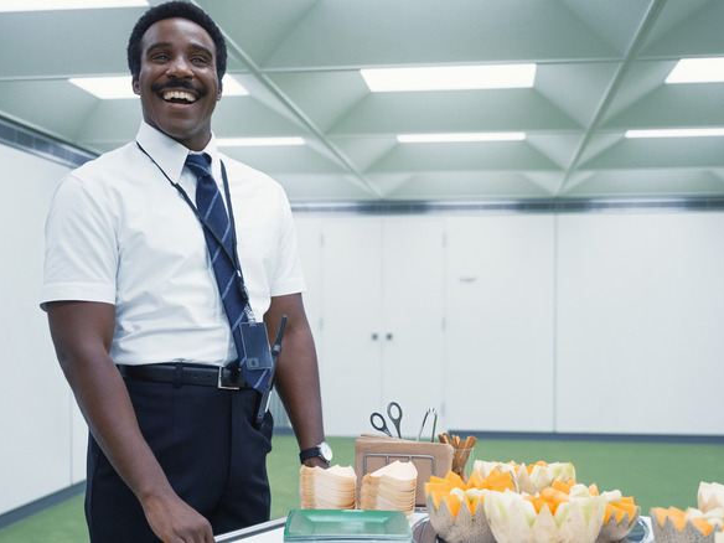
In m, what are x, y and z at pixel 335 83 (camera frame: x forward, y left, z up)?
(3.49, 0.13, 0.92)

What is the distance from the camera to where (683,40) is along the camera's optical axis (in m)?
2.68

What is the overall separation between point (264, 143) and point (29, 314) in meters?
1.96

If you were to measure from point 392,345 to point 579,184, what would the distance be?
89.3 inches

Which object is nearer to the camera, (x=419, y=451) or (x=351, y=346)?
(x=419, y=451)

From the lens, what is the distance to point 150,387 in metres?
1.29

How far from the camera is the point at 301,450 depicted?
1501mm

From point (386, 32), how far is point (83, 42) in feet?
3.94

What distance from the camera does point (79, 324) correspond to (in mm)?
1175

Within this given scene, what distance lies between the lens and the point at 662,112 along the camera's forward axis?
3.79 meters

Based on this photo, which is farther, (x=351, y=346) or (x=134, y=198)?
(x=351, y=346)

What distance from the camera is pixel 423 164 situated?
521 centimetres

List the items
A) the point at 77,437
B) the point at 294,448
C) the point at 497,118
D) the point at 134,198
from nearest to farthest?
the point at 134,198, the point at 497,118, the point at 77,437, the point at 294,448

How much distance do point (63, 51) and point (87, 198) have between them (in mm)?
1950

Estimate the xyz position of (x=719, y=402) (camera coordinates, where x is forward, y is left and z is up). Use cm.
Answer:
(658, -329, -120)

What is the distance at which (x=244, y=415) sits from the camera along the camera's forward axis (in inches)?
53.1

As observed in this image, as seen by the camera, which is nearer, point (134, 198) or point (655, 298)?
point (134, 198)

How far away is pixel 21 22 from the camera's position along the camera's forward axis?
2.81 metres

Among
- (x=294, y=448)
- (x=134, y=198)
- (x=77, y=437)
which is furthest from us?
(x=294, y=448)

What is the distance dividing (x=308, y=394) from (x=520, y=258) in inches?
216

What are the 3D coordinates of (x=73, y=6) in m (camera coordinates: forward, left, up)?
(2.71, 1.10, 1.01)

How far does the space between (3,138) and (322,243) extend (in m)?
3.42

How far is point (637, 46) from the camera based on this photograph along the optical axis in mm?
2750
